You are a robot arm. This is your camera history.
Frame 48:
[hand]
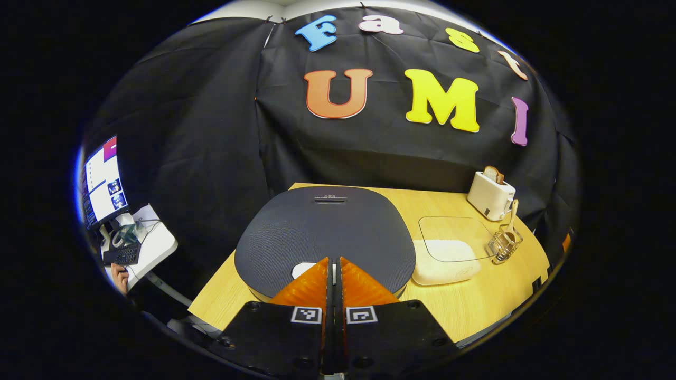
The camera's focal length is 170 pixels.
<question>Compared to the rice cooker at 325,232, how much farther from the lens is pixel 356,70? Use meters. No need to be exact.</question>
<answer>0.34 m</answer>
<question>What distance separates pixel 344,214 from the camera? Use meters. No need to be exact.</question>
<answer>0.21 m</answer>
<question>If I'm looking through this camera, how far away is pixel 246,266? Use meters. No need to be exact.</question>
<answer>0.12 m</answer>
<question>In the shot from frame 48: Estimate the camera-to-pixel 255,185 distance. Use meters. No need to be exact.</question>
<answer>0.80 m</answer>
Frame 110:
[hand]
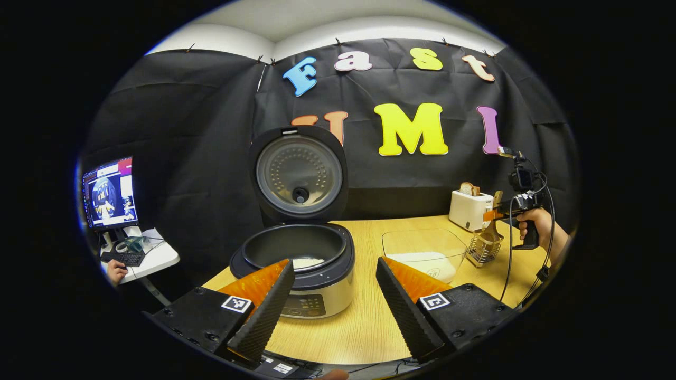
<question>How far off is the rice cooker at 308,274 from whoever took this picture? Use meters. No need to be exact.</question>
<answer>0.19 m</answer>
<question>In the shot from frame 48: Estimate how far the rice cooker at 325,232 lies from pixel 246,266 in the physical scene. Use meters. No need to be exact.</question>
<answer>0.09 m</answer>
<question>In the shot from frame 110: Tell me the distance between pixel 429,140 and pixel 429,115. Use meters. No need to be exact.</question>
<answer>0.14 m</answer>
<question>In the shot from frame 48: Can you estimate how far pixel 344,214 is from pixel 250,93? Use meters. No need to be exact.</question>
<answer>0.83 m</answer>
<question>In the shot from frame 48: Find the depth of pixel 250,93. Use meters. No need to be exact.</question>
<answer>0.61 m</answer>
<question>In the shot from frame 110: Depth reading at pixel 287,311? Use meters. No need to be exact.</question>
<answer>0.18 m</answer>
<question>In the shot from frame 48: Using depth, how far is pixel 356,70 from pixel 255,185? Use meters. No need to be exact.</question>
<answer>0.78 m</answer>
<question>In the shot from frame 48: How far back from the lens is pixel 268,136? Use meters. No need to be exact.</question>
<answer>0.72 m</answer>
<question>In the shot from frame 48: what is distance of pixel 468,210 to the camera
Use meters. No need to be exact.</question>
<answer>0.51 m</answer>
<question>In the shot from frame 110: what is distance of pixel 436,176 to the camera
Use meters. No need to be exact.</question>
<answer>0.66 m</answer>
